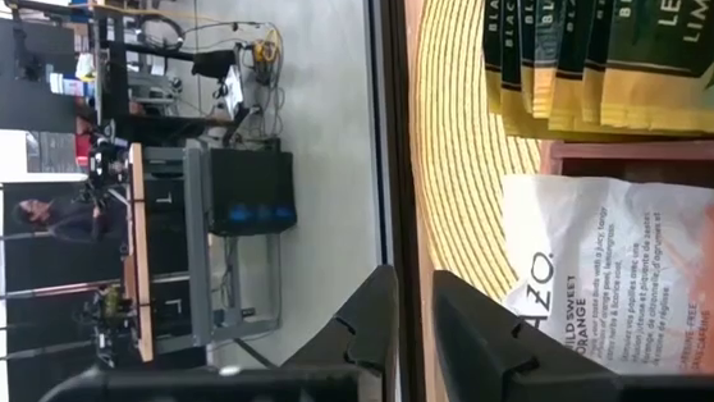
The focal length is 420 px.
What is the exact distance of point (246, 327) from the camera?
2.649 metres

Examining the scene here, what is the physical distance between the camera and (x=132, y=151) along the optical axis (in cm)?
235.1

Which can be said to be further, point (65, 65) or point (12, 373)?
point (12, 373)

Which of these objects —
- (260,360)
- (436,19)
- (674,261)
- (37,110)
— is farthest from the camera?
(260,360)

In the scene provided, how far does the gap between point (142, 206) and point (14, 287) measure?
5.945 feet

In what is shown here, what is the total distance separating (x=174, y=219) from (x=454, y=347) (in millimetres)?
2609

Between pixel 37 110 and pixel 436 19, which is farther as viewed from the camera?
pixel 37 110

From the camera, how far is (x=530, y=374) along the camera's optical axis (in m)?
0.056

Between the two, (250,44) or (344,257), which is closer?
(344,257)

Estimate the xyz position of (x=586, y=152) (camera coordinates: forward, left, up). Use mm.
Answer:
(112, -64, 13)

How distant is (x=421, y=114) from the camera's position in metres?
0.247

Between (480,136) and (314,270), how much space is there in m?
2.121

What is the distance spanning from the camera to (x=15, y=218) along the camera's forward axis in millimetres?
3279

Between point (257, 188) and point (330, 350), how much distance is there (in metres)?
2.352

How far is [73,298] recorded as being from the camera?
11.384ft

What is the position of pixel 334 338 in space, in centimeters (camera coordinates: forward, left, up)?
(6.8, 0.4, -2.3)

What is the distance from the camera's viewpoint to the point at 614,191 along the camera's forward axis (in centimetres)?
10.2

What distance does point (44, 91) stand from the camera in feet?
7.802

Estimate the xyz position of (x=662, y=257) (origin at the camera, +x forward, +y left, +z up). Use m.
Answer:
(0.096, -0.075, -0.014)

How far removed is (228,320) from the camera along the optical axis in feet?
8.899

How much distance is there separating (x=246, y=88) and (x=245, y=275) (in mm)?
1203

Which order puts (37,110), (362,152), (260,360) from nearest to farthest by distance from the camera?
1. (362,152)
2. (37,110)
3. (260,360)

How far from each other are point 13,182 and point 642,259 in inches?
164.53
